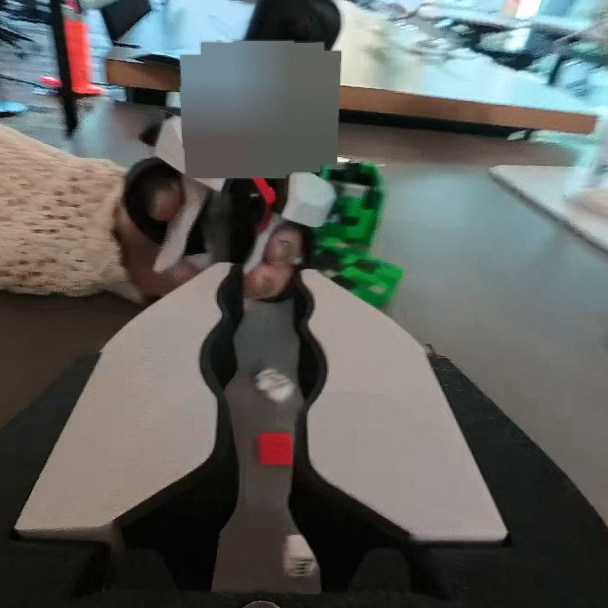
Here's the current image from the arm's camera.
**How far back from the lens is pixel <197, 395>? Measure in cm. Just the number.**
8.2

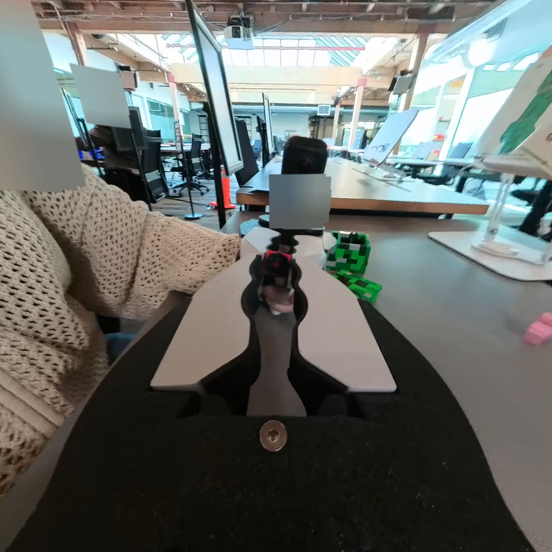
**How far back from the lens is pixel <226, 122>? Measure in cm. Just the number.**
64.4

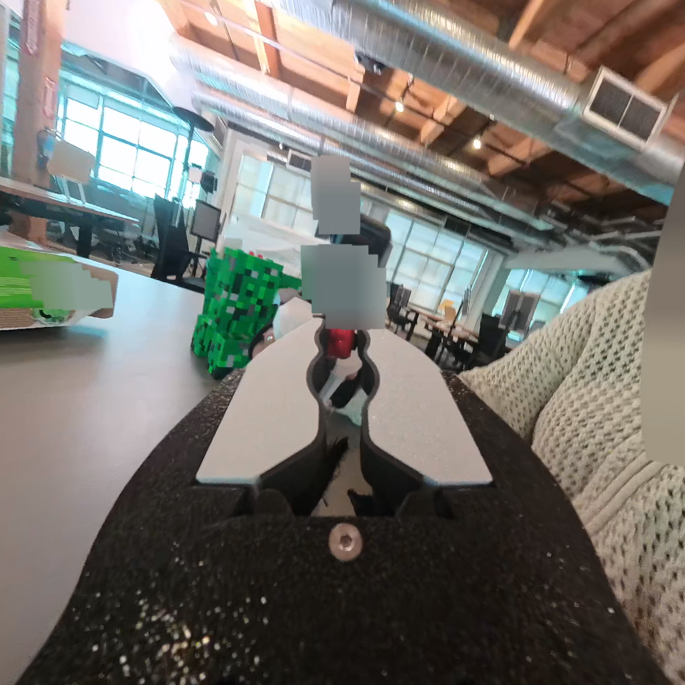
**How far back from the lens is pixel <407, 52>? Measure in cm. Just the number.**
222.2

